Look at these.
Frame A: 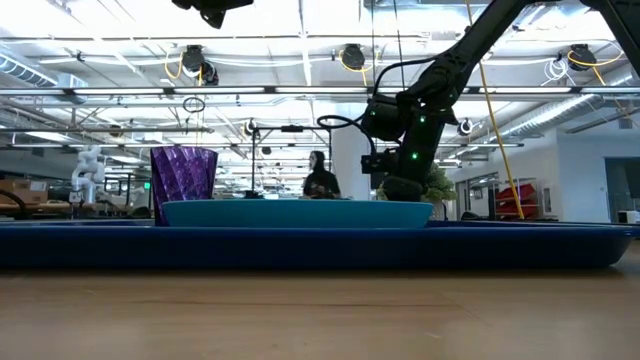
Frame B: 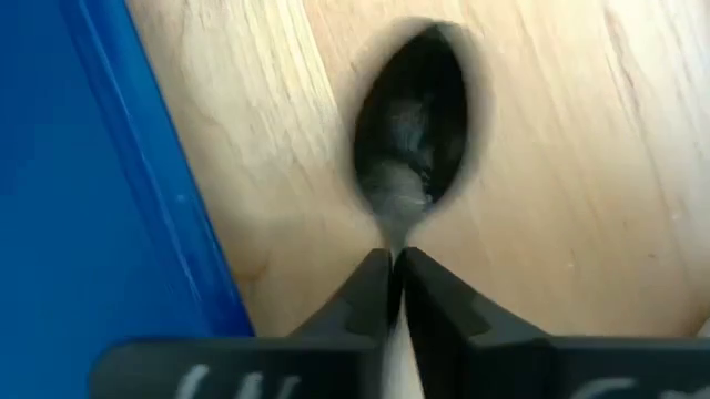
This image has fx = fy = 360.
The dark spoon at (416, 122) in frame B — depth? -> 3.3 in.
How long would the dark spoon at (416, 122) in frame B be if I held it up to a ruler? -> 2.0 in.
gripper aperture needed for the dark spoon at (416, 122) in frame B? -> 1.0 in.
